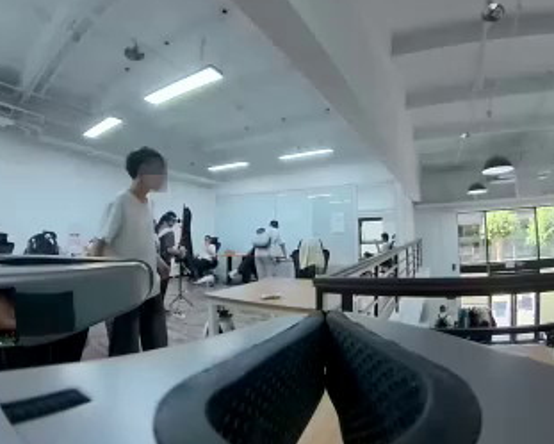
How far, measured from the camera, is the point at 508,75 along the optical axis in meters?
2.887

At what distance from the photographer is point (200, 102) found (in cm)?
480.1

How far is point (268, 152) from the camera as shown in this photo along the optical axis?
21.675ft

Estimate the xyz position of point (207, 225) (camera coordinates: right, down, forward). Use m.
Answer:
(-1.861, 0.111, 7.297)

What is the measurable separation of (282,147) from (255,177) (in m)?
1.022

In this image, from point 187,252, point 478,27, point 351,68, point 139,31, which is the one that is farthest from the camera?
point 187,252

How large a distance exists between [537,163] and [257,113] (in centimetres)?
661.4

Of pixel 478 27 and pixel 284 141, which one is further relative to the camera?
pixel 284 141

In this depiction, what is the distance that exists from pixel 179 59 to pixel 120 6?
1169mm

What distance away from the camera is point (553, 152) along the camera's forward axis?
417.7 centimetres

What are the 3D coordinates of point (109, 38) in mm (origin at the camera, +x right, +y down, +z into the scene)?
(-2348, -2313, 2906)

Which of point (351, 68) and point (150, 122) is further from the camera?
point (150, 122)

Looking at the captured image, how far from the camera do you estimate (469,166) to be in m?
5.479

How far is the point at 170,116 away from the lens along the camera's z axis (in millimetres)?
5437

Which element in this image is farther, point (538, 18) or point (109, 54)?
point (109, 54)

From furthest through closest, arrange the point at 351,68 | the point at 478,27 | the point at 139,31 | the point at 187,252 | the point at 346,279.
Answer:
the point at 187,252 > the point at 139,31 > the point at 478,27 > the point at 351,68 > the point at 346,279

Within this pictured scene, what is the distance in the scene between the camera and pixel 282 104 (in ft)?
15.615

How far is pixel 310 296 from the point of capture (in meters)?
1.978

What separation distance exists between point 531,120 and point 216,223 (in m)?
7.842

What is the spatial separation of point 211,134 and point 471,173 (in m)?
6.533

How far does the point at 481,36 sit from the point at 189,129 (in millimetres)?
5960

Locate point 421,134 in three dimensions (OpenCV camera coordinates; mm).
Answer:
(3078, -1851, 5014)

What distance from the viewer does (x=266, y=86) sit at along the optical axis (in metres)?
4.138
